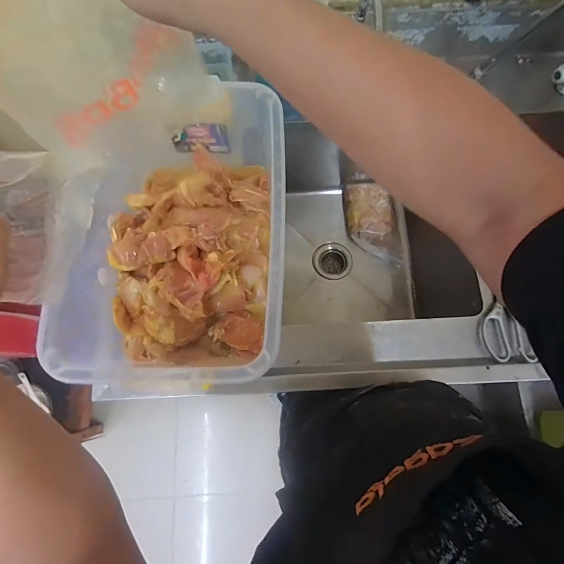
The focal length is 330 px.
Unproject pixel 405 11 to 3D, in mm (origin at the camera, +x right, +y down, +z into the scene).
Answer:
(252, -552, 663)

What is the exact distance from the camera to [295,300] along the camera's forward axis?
3.097 feet

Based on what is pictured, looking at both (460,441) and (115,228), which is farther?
(115,228)

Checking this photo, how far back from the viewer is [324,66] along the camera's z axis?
0.640 ft

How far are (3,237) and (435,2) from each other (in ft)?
2.870

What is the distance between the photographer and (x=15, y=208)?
12.18 inches

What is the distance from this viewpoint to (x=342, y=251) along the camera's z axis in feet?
3.151

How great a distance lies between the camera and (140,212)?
540 mm

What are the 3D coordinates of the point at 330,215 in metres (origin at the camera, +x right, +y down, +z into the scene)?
(0.150, -0.205, 0.998)

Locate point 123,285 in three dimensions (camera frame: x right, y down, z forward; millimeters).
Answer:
(-243, 5, 499)

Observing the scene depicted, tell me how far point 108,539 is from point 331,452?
239mm

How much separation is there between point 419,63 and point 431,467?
0.281 metres

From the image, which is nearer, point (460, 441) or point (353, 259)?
point (460, 441)

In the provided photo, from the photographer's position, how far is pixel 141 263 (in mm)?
493

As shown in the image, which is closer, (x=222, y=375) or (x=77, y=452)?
(x=77, y=452)

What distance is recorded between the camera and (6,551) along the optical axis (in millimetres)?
246

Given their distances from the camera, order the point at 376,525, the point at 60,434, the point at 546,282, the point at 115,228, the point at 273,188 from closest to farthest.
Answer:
1. the point at 546,282
2. the point at 376,525
3. the point at 60,434
4. the point at 273,188
5. the point at 115,228

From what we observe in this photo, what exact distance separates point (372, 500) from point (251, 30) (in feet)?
1.135

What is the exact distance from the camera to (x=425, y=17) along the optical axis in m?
0.671

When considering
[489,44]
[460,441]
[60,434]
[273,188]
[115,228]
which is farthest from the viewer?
[489,44]

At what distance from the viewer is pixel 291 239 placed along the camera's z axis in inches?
38.60

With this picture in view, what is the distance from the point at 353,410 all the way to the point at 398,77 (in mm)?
404

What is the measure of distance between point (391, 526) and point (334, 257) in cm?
82.1
